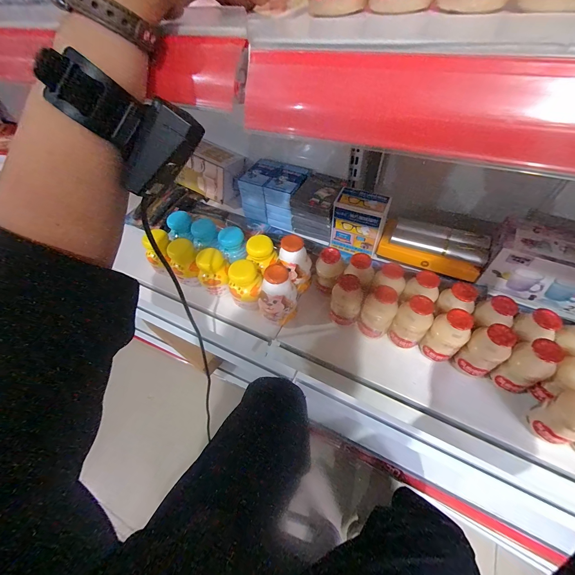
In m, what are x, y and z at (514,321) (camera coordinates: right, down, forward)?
(0.298, 0.045, 0.368)

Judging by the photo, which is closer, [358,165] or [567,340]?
[567,340]

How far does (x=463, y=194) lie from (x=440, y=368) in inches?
14.07

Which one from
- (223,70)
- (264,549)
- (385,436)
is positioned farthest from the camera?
(385,436)

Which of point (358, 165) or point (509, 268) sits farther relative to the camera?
point (358, 165)

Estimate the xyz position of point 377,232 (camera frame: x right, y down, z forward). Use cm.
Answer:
(15.4, -9.5, 48.1)

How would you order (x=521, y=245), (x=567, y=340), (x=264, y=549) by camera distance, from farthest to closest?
(x=264, y=549) > (x=521, y=245) > (x=567, y=340)

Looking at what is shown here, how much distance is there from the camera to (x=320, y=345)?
0.443m

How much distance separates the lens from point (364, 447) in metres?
0.936

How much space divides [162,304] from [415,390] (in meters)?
0.457

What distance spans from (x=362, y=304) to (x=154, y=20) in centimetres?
36.1

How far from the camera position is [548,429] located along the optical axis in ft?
1.070

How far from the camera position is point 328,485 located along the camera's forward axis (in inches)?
37.06

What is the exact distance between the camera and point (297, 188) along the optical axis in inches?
21.04

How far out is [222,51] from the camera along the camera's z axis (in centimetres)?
19.1

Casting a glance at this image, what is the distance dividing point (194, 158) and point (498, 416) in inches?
26.92

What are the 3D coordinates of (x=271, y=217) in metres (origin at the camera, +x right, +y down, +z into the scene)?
(-0.034, -0.147, 0.595)

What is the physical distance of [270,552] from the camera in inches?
18.87

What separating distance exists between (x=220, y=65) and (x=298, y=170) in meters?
0.398

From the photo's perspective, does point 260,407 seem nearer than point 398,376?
No

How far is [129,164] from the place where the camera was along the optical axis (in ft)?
0.690

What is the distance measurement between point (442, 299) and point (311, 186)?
305mm

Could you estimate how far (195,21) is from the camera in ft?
0.736
